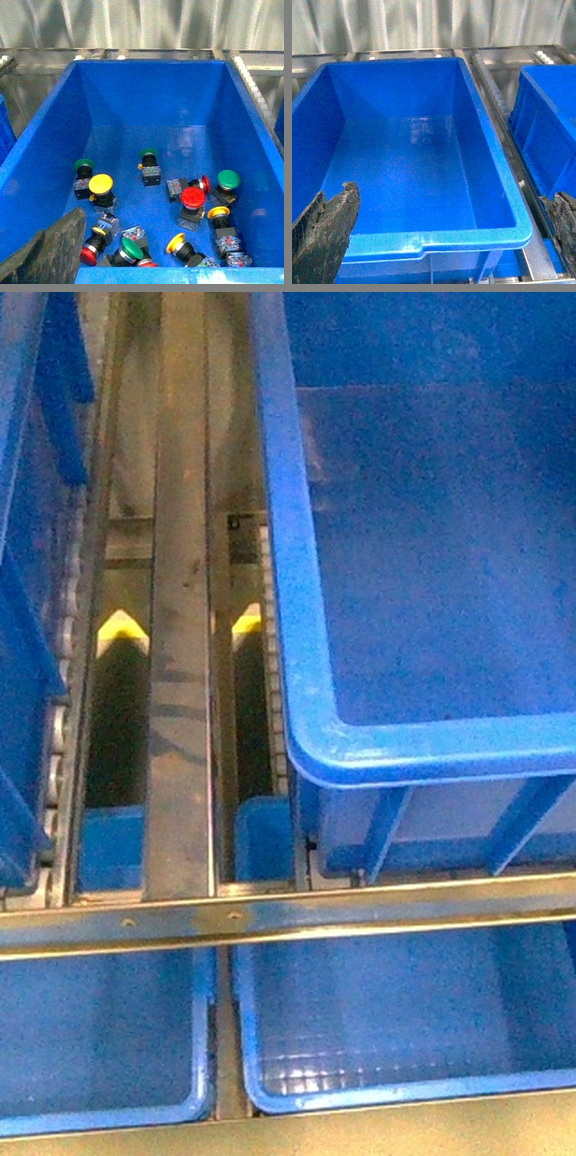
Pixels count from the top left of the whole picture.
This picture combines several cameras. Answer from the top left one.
width (the red button at (x=193, y=197)):
40 millimetres
